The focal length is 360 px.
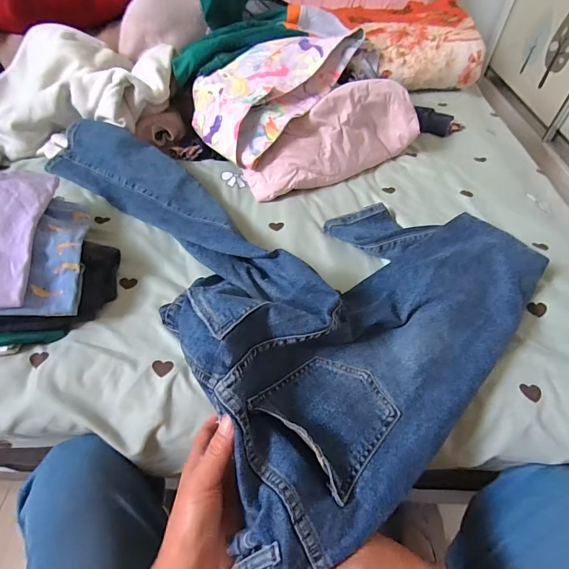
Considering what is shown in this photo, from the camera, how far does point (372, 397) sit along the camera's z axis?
1.307 ft

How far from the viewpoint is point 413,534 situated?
71.0 cm

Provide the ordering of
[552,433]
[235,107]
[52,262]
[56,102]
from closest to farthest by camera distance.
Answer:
[552,433]
[52,262]
[235,107]
[56,102]

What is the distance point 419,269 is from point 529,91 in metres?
2.351

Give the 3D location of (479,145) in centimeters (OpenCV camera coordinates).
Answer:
(46.0, -32.9, 86.0)

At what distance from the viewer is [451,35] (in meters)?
1.038

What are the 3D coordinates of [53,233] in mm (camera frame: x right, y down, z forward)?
(-325, -72, 511)

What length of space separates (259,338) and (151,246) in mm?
310

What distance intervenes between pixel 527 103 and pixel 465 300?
232.4cm

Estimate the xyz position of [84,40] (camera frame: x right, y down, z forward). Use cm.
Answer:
(-43.0, -52.5, 78.4)

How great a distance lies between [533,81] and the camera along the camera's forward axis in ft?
6.919

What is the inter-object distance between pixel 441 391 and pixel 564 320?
0.862ft

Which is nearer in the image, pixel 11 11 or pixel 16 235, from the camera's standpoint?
pixel 16 235

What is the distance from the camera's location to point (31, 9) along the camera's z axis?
81.7 centimetres

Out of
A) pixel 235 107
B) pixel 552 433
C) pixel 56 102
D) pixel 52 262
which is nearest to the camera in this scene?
pixel 552 433

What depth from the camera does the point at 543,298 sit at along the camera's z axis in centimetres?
53.6

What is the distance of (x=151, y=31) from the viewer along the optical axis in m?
0.864

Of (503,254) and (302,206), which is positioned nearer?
(503,254)

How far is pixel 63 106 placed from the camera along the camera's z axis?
2.445 feet

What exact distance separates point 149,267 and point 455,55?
101.6cm

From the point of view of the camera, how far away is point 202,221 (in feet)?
1.887

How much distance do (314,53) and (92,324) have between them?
639 mm

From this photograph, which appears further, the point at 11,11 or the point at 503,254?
the point at 11,11
